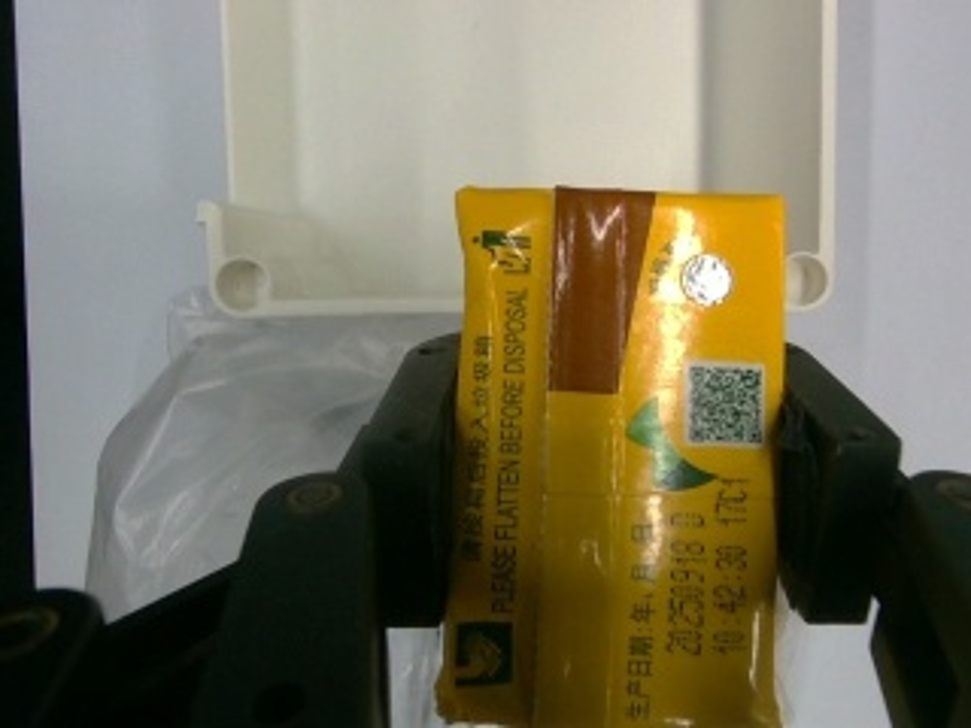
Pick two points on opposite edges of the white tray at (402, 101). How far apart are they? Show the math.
Actual span ≈ 21.3 cm
Edge pixels: (229, 157), (832, 157)
Apparent span = 832 - 229 = 603 px
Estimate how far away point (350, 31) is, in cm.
27.1
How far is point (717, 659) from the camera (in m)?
0.083
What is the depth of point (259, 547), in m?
0.062
